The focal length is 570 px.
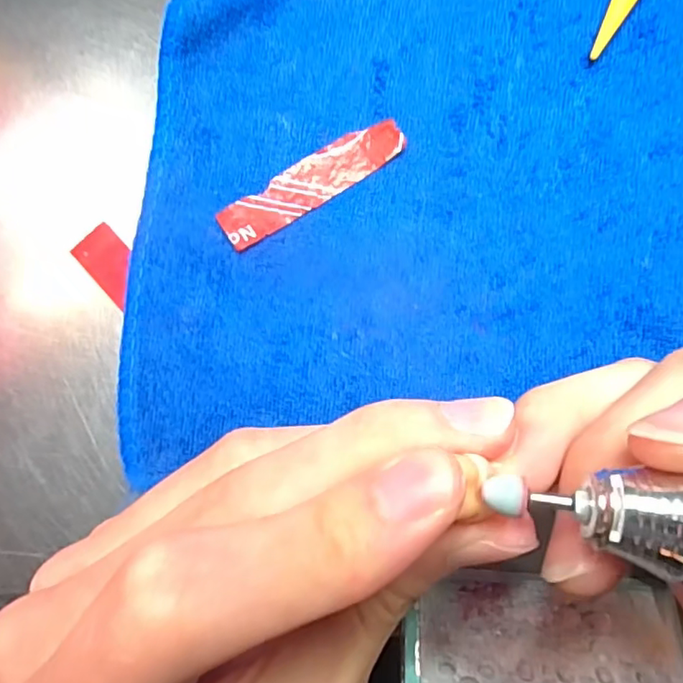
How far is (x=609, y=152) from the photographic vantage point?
168 mm

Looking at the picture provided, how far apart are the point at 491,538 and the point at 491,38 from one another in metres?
0.151

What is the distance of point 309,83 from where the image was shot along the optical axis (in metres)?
0.176

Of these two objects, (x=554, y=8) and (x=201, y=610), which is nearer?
(x=201, y=610)

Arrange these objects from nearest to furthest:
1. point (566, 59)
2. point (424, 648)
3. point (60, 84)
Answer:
point (424, 648)
point (566, 59)
point (60, 84)

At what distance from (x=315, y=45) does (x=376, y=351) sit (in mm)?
97

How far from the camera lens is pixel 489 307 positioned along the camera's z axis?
164mm

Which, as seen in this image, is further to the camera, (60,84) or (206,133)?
(60,84)

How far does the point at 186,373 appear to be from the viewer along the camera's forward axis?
0.168 m

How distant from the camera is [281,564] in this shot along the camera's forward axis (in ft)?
0.256

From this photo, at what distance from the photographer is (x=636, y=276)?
163 millimetres

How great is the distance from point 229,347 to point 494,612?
0.103 m

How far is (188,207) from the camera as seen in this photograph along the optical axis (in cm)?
17.4

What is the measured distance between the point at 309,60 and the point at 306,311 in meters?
0.078

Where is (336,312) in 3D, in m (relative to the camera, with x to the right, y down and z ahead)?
(-0.001, -0.008, 0.167)

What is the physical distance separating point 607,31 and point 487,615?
0.169 metres

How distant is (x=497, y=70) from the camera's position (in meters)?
0.173

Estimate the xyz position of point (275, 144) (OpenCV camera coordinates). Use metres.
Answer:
(-0.020, -0.060, 0.174)

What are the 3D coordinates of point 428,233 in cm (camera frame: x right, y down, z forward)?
(2.6, -3.2, 16.8)

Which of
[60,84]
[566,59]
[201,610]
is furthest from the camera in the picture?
[60,84]

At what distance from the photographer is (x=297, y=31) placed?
17.9 cm

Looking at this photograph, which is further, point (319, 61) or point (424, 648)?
point (319, 61)

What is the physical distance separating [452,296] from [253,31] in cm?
10.2
